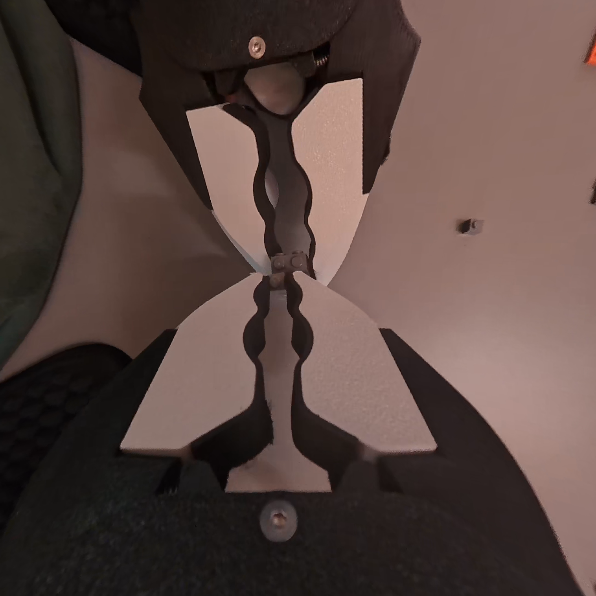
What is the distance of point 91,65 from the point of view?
23.2 cm

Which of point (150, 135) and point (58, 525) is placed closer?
point (58, 525)

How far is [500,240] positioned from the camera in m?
0.210

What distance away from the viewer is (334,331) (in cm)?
9.5

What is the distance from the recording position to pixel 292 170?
0.221m

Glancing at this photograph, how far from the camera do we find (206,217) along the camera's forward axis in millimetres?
225

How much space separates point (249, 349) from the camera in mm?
94

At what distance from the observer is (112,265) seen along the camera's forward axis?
23.0 centimetres

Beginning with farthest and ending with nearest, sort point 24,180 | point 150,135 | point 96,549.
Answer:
point 150,135 → point 24,180 → point 96,549

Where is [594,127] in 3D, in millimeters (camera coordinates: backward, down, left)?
(-206, -105, -180)

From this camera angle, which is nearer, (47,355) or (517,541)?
(517,541)

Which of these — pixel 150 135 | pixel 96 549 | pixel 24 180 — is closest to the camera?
pixel 96 549

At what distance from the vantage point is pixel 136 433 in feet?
0.211

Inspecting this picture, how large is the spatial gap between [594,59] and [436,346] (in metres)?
0.197

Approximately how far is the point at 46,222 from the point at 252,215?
6.62 inches

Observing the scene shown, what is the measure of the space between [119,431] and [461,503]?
0.067m

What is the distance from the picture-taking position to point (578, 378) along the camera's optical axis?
8.13 inches

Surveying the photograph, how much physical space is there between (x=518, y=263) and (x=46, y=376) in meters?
0.327

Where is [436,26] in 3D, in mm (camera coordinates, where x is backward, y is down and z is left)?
(-214, -178, -89)

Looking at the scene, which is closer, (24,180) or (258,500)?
(258,500)

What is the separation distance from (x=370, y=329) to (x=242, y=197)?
8.2 cm

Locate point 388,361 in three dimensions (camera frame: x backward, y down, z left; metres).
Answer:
(-0.085, 0.017, -0.023)

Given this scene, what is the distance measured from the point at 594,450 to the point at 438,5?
0.978 feet
